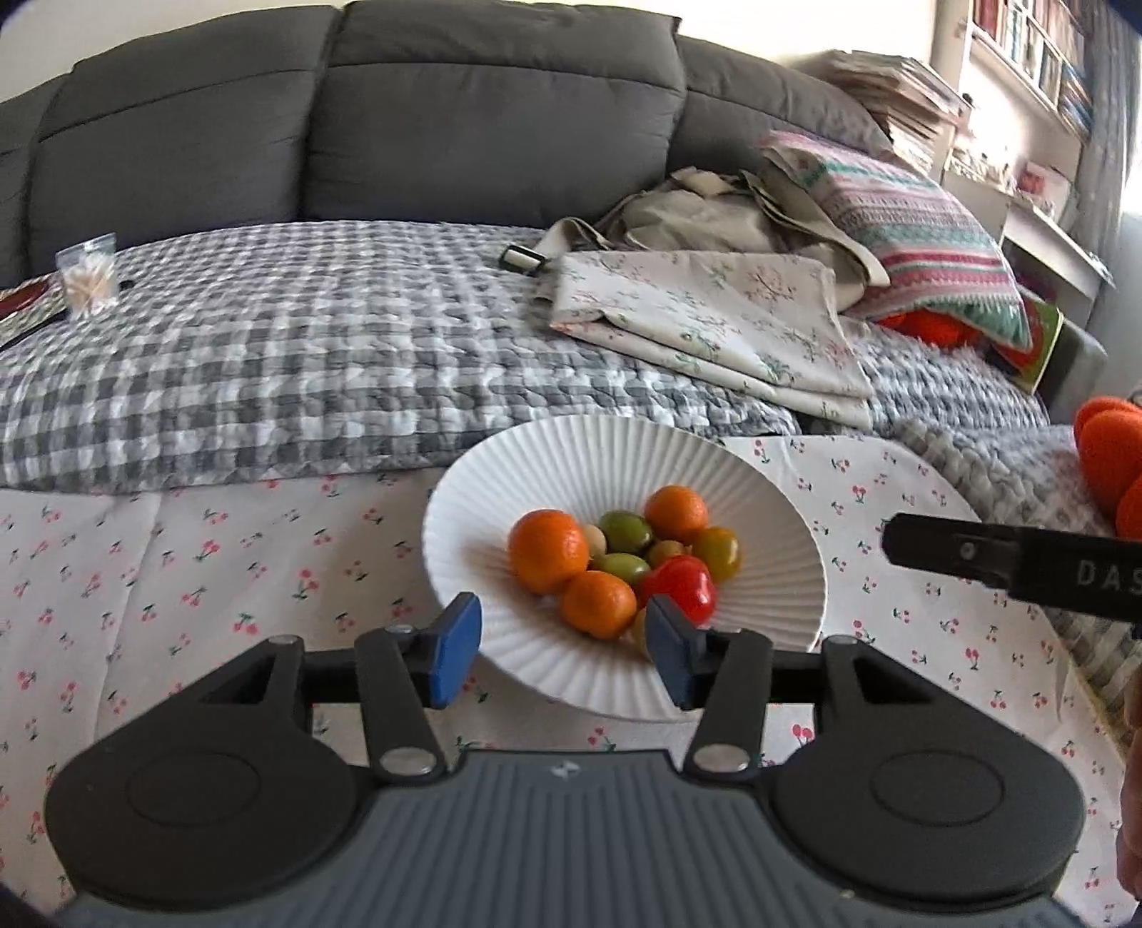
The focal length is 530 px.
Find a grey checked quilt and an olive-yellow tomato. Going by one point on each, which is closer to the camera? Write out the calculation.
Grey checked quilt: pixel (321, 357), depth ≈ 34.1 cm
Olive-yellow tomato: pixel (716, 553), depth ≈ 27.9 cm
Comparison: 27.9 < 34.1
Answer: olive-yellow tomato
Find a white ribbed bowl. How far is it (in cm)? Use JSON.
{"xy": [778, 514], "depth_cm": 30.5}
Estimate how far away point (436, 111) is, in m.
0.64
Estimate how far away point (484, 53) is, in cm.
62.5
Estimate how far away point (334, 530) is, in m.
0.29
